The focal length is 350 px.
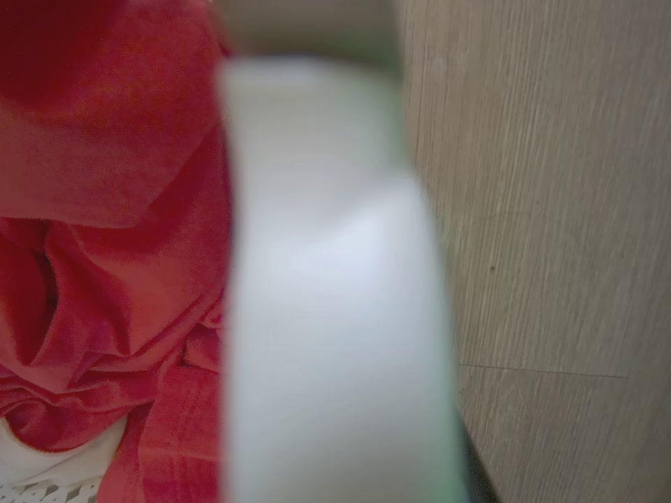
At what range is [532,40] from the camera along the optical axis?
0.151 m

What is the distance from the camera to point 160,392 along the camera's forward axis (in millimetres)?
149

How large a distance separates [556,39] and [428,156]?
0.078m

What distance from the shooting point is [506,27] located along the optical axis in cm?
15.3

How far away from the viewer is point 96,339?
133 millimetres

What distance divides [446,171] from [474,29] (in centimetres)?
6.7

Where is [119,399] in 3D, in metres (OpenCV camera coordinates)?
(-0.091, 0.063, 0.154)

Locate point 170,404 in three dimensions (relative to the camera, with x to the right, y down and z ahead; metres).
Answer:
(-0.067, 0.062, 0.147)

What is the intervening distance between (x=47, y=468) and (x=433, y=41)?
264 mm

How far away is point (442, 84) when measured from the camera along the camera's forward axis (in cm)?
16.7

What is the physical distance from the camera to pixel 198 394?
0.484 feet

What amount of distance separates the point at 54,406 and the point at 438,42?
0.784ft

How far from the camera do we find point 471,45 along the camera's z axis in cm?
15.9

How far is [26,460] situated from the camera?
15.4cm

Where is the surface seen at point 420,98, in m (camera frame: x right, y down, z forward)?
(0.043, -0.078, 0.171)

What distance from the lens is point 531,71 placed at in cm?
15.4
